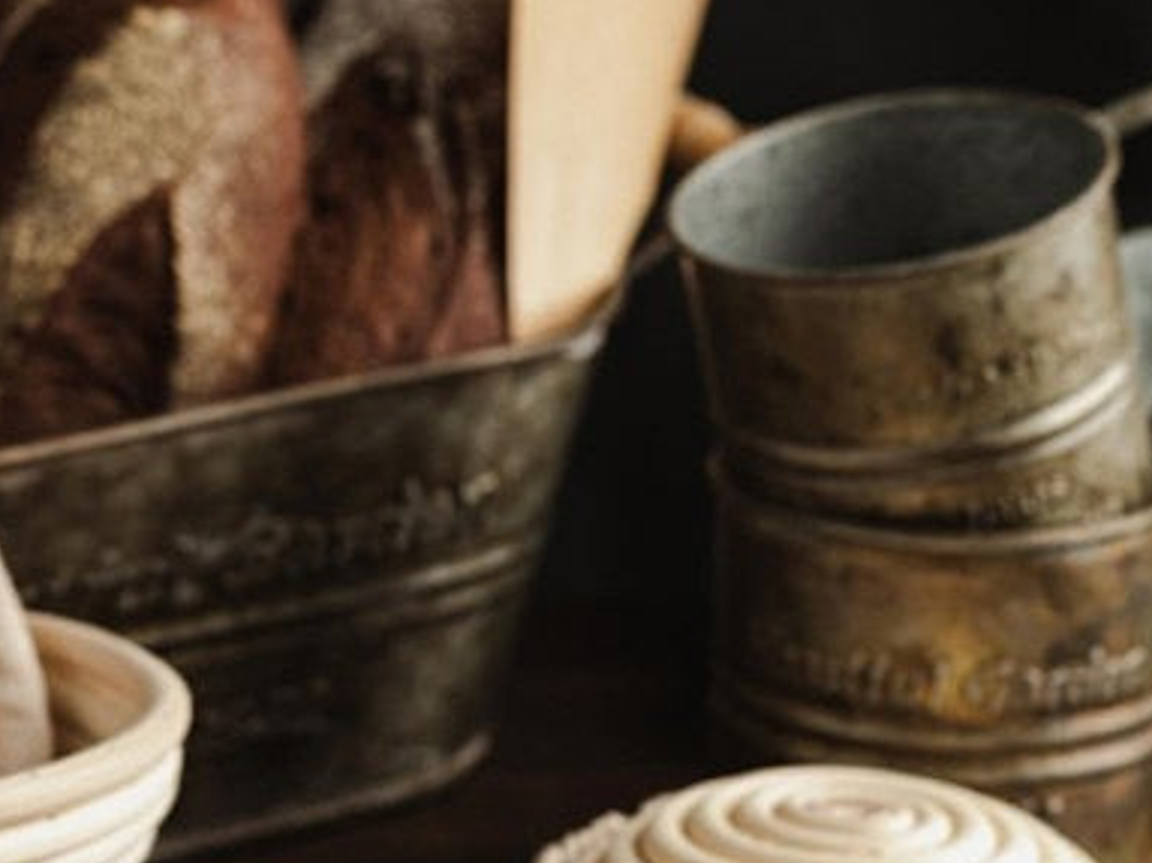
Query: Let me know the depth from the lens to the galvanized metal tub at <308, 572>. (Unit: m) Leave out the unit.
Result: 1.43
